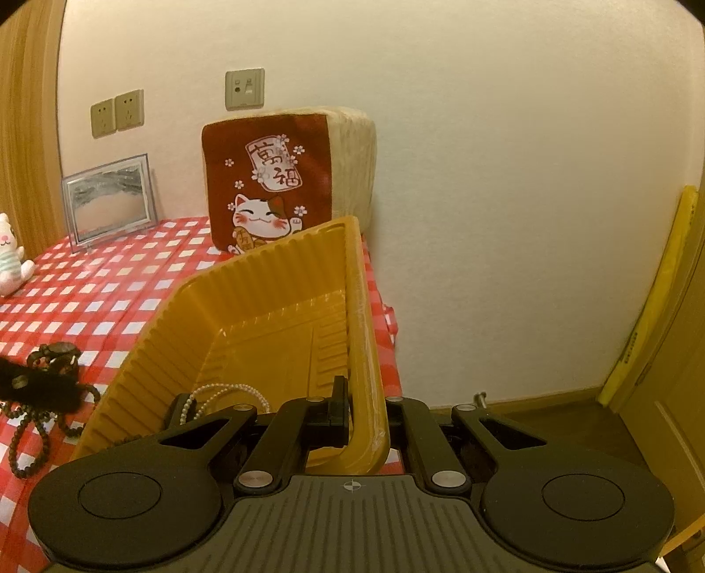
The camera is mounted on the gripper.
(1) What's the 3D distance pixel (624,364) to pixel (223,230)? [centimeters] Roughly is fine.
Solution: 145
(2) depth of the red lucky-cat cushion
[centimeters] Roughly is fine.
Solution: 43
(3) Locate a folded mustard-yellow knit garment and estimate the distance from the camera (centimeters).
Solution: not in view
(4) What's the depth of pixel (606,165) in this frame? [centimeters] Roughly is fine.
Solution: 64
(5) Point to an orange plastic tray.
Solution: (265,282)
